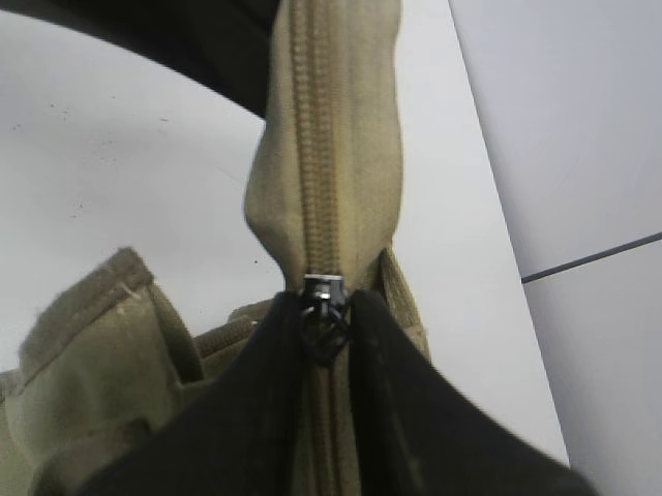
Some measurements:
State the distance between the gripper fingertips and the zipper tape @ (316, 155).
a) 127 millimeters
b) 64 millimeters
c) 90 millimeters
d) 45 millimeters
d
